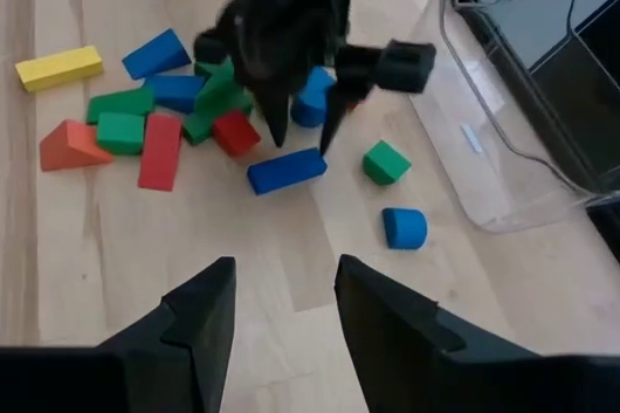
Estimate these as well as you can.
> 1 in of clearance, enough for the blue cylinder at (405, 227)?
Nope.
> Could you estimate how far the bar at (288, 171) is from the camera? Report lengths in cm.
Approximately 34.6 cm.
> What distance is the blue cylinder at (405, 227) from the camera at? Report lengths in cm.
Approximately 33.5 cm.
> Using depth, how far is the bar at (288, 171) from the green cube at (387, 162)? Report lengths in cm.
Approximately 9.8 cm.
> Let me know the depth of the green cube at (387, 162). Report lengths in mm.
Approximately 361 mm.
